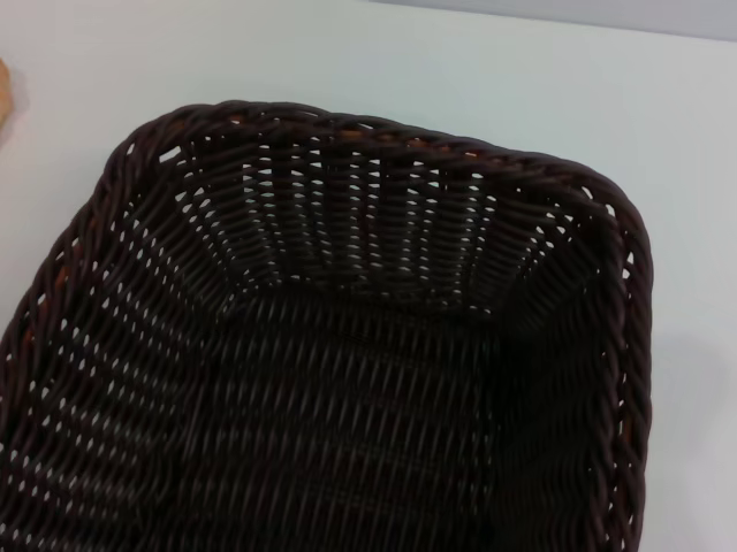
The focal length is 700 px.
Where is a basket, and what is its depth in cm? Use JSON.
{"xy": [311, 328], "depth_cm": 32.9}
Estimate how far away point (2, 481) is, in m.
0.228
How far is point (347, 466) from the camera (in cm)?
29.7
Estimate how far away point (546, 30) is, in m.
0.430
